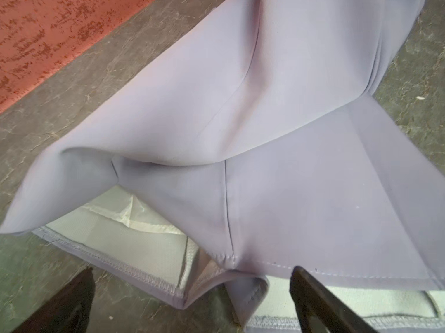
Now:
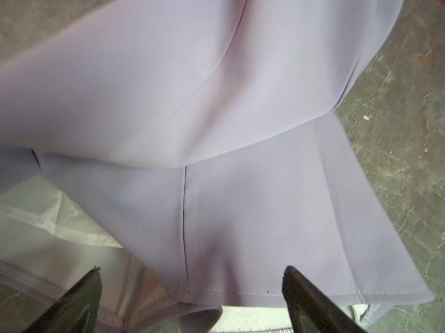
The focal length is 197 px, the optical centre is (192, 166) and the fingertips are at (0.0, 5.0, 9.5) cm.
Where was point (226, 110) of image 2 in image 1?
[251, 111]
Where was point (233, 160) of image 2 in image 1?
[268, 153]
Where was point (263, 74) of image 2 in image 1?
[281, 75]
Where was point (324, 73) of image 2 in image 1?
[347, 62]
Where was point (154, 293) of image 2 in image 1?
[207, 267]
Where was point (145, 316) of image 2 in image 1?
[200, 285]
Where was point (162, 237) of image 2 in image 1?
[209, 220]
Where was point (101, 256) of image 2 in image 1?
[164, 241]
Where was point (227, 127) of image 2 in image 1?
[256, 124]
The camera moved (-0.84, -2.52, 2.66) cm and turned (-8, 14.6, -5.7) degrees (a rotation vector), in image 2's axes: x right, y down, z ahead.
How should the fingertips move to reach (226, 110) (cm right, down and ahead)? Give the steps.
Same point in image 1: (251, 111)
Lens distortion: small
Corrected for the turn = (251, 111) rotated by (8, -14.6, 5.7) degrees = (207, 87)
Parallax in y = 87 - 110 = -23 px
Pixels from centre = 87 - 166 = -79 px
Depth = (focal length · move down - pixels from centre · move ahead) / parallax = (197 · (-2.52) - (-79) · 2.66) / (-23) = (-496.44 - (-210.14)) / (-23) = -286.3 / (-23) = 12.4 cm
Right of the camera ≈ 2.1 cm
Down from the camera ≈ -3.3 cm
Offset = (right, down, depth) - fingertips = (2.1, -3.3, 12.4) - (0.0, 5.0, 9.5) = (2.1, -8.3, 2.9) cm
Between the fingers? no
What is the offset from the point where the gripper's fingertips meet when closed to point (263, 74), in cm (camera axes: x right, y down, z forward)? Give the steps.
Same point in image 1: (281, 75)
Lens distortion: small
Corrected for the turn = (281, 75) rotated by (8, -14.6, 5.7) degrees = (239, 56)
Parallax in x = 239 - 263 = -24 px
Pixels from centre = 239 - 192 = 47 px
Depth = (focal length · move right - pixels from centre · move ahead) / parallax = (197 · (-0.84) - 47 · 2.66) / (-24) = (-165.48 - 125.02) / (-24) = -290.5 / (-24) = 12.1 cm
Right of the camera ≈ 4.3 cm
Down from the camera ≈ -5.3 cm
Offset = (right, down, depth) - fingertips = (4.3, -5.3, 12.1) - (0.0, 5.0, 9.5) = (4.3, -10.3, 2.6) cm
Between the fingers? no
